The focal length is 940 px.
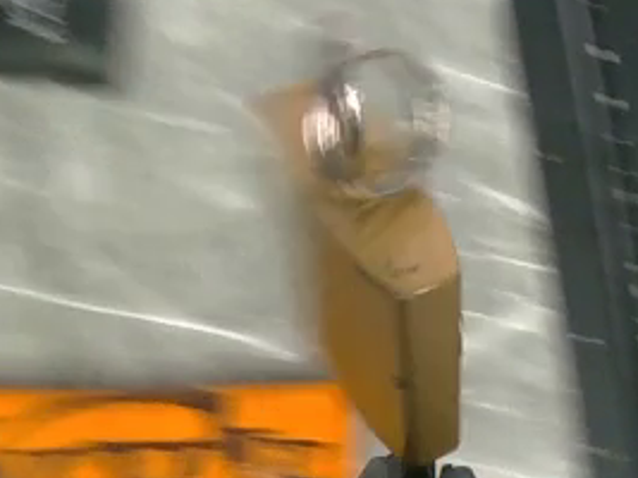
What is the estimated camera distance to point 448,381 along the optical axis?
10.4 cm

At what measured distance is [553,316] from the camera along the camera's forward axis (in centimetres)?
37.7

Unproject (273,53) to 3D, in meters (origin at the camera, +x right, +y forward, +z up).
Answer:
(-0.016, 0.386, 0.071)

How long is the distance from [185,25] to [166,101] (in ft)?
0.10

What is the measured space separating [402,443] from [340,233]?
0.03 m

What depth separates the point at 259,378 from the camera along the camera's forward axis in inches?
14.20

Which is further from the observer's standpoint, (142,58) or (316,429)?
(142,58)

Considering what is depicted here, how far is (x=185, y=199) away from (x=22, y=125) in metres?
0.06

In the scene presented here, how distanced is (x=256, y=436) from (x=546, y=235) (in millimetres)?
148

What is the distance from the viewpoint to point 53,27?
35.3 centimetres

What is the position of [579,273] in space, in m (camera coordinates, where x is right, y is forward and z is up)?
(0.109, 0.383, -0.014)

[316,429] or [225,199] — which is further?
[225,199]

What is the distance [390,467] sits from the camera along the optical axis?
0.436 feet

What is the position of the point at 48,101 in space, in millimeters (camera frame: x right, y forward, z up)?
(-97, 374, 49)

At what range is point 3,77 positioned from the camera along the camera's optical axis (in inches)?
14.67

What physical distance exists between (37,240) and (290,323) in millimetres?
96

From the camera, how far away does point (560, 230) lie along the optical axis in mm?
385

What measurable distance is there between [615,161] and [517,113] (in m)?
0.05

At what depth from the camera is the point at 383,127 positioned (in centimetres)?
9.4

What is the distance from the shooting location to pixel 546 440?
1.200 feet
